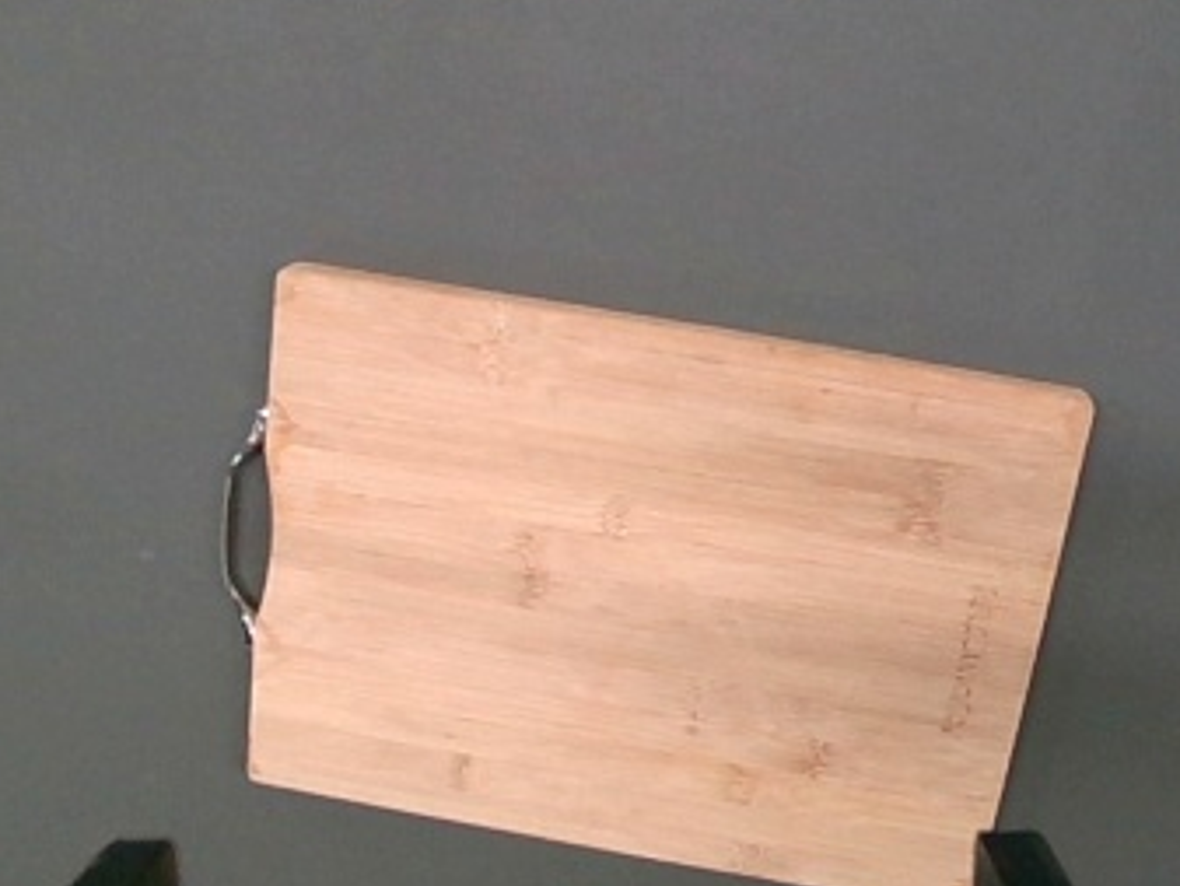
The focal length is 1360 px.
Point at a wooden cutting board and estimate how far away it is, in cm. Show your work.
Position in the image: (632, 586)
Endpoints: (276, 527), (1036, 653)
Span in the image = sqrt((1036 - 276)**2 + (653 - 527)**2) = 770 px
Actual span ~ 32.4 cm
Depth = focal length * actual span / span in the image = 1360 * 32.4 / 770 = 57.2 cm
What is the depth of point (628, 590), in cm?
57.0
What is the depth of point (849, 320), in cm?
54.1
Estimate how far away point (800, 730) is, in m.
0.579
